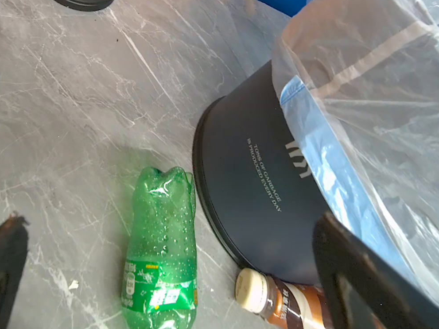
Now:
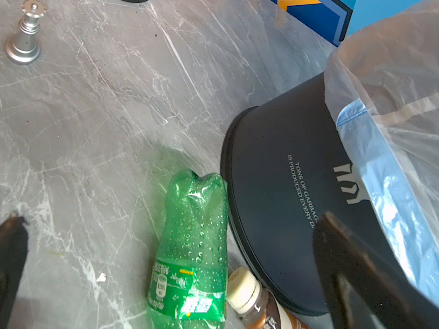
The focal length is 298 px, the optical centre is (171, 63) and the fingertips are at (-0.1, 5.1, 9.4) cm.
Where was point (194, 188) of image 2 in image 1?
[157, 184]
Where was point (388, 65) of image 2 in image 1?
[320, 40]
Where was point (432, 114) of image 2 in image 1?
[357, 81]
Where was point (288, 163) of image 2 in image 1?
[248, 147]
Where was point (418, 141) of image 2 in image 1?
[348, 109]
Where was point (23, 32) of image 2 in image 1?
out of view
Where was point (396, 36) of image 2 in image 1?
[326, 11]
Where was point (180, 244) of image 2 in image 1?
[146, 240]
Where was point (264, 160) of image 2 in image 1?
[228, 147]
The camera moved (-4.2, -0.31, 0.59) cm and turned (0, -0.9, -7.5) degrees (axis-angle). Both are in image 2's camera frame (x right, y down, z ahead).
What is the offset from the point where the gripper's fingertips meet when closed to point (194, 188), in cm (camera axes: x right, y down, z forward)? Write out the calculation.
Match in image 1: (157, 184)
Lens distortion: small
Without the rotation = (157, 184) rotated by (0, 0.9, 7.5) degrees = (146, 181)
Parallax in x = 146 - 194 = -48 px
Pixels from centre = 146 - 171 = -25 px
Depth = (focal length · move right - pixels from centre · move ahead) / parallax = (298 · (-4.2) - (-25) · 0.59) / (-48) = (-1251.6 - (-14.75)) / (-48) = -1236.85 / (-48) = 25.8 cm
Right of the camera ≈ 2.0 cm
Down from the camera ≈ 10.2 cm
From the fingertips = (right, down, depth) - fingertips = (2.0, 10.2, 25.8) - (-0.1, 5.1, 9.4) = (2.1, 5.1, 16.4) cm
Between the fingers? no
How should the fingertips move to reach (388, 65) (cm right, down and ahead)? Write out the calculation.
Match in image 1: (320, 40)
Lens distortion: small
Without the rotation = (320, 40) rotated by (0, 0.9, 7.5) degrees = (328, 60)
Parallax in x = 328 - 388 = -60 px
Pixels from centre = 328 - 171 = 157 px
Depth = (focal length · move right - pixels from centre · move ahead) / parallax = (298 · (-4.2) - 157 · 0.59) / (-60) = (-1251.6 - 92.63) / (-60) = -1344.23 / (-60) = 22.4 cm
Right of the camera = (x - centre x) · depth / focal length = (388 - 171) · 22.4 / 298 = 16.3 cm
Down from the camera = (y - centre y) · depth / focal length = (65 - 63) · 22.4 / 298 = 0.2 cm
From the fingertips = (right, down, depth) - fingertips = (16.3, 0.2, 22.4) - (-0.1, 5.1, 9.4) = (16.4, -4.9, 13.0) cm
Between the fingers? no
